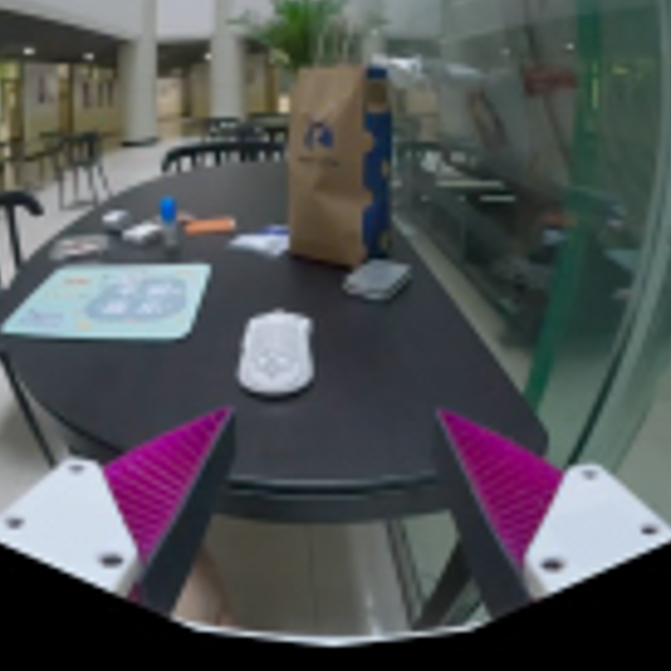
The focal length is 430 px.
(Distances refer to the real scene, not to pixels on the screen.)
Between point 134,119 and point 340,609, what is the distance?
25.928 ft

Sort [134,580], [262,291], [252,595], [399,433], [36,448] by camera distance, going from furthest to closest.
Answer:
1. [36,448]
2. [252,595]
3. [262,291]
4. [399,433]
5. [134,580]

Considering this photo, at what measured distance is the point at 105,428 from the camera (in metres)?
0.321

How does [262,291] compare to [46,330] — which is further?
[262,291]

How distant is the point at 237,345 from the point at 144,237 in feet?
1.330

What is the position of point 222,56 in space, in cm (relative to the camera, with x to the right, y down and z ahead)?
(-194.0, -461.5, 593.0)

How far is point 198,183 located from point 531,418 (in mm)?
1142

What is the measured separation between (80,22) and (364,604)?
6.942m

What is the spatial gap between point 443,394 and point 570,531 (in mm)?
302

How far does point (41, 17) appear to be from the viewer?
127.82 inches

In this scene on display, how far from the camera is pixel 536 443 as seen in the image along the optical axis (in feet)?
1.043

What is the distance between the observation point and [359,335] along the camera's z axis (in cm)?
47.0

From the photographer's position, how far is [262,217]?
862 millimetres

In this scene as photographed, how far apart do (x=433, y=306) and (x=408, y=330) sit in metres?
0.073

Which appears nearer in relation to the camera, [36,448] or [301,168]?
[301,168]

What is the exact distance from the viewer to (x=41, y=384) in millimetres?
355

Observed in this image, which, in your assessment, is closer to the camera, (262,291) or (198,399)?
(198,399)

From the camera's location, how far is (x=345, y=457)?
316mm

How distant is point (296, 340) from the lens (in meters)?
0.418

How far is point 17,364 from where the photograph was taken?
37.6 cm

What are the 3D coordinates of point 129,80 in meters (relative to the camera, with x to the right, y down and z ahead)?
(-3.716, -4.343, 5.968)

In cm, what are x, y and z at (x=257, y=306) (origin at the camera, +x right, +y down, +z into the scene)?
(-9.7, -3.5, 52.4)

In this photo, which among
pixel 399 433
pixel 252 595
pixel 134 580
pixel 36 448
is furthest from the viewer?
pixel 36 448
